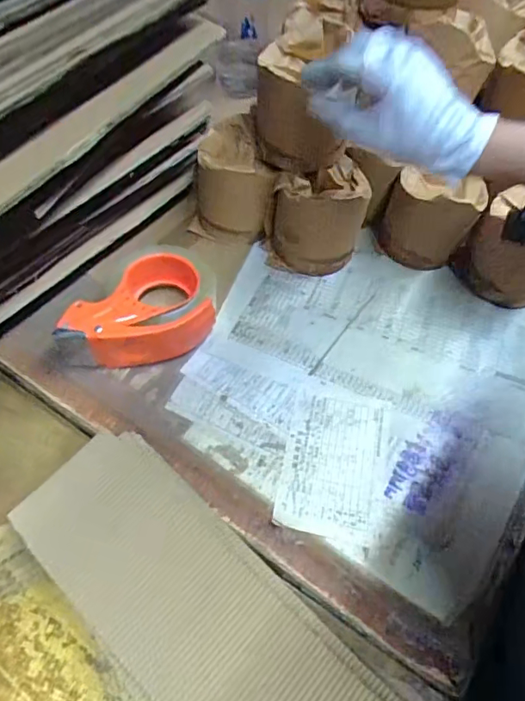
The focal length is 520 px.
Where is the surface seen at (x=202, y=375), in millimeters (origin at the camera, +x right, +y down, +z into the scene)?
(-64, 27, 557)

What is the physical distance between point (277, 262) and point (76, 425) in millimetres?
304

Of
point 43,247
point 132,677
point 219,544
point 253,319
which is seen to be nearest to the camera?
point 132,677

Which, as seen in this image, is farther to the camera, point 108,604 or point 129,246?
point 129,246

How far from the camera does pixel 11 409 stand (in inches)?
20.67

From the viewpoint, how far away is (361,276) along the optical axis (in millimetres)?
655

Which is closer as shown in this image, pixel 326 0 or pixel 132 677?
pixel 132 677

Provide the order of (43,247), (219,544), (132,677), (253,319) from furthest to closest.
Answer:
(253,319) → (43,247) → (219,544) → (132,677)

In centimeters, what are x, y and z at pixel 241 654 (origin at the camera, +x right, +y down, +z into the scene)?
(-1.6, 23.1, 39.6)

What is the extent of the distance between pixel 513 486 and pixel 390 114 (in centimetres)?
36.0

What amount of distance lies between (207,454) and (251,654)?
17.9 cm

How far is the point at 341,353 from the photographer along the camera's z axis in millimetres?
579

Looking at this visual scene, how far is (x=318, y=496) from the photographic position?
492mm

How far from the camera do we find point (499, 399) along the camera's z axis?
561 mm

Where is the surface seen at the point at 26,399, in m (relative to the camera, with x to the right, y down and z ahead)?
(-0.242, 0.050, 0.531)

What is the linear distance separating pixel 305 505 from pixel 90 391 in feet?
0.808

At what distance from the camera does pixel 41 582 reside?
1.439 feet

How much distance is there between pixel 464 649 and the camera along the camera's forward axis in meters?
0.422

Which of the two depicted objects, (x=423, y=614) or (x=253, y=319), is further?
(x=253, y=319)

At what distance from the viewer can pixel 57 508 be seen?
1.462 ft

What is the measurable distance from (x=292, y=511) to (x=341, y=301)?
10.30 inches

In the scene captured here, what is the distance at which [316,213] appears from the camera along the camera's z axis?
0.664 metres

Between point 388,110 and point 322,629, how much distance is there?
0.413 m
